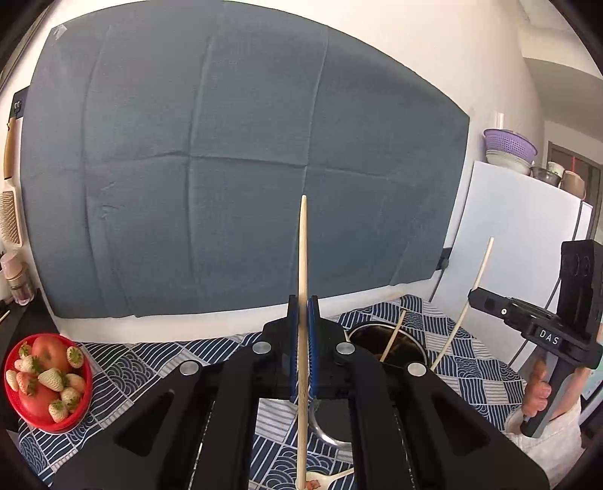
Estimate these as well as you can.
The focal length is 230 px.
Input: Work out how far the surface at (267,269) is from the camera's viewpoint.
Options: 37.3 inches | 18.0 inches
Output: 18.0 inches
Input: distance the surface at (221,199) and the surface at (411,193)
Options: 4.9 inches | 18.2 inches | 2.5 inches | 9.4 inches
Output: 18.2 inches
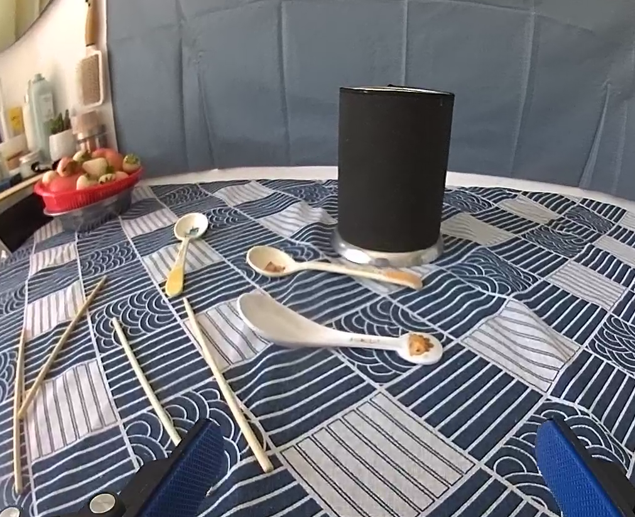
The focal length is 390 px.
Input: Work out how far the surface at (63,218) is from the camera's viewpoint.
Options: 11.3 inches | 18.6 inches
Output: 18.6 inches
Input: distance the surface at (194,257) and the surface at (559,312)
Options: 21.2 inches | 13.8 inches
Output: 13.8 inches
